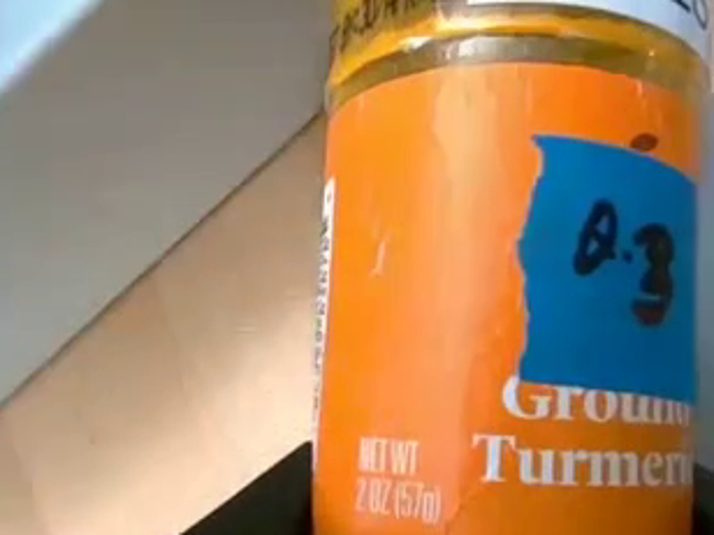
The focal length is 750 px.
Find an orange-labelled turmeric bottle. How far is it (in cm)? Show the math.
Location: (520, 75)
Edge pixels: (317, 333), (693, 345)
Apparent span = sqrt((693 - 317)^2 + (345 - 333)^2) = 376 px
True span ≈ 4.0 cm
Depth = focal length * true span / apparent span = 750 * 4.0 / 376 = 8.0 cm
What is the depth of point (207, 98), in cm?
13.3
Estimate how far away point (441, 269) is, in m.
0.07
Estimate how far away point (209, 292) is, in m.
0.18
